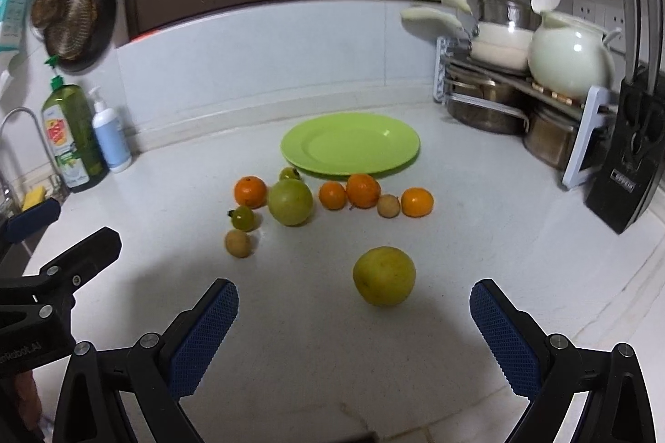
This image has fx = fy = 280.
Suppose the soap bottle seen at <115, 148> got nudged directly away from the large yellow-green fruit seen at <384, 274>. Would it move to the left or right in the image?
Left.
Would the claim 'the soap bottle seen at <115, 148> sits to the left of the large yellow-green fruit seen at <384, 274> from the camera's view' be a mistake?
No.
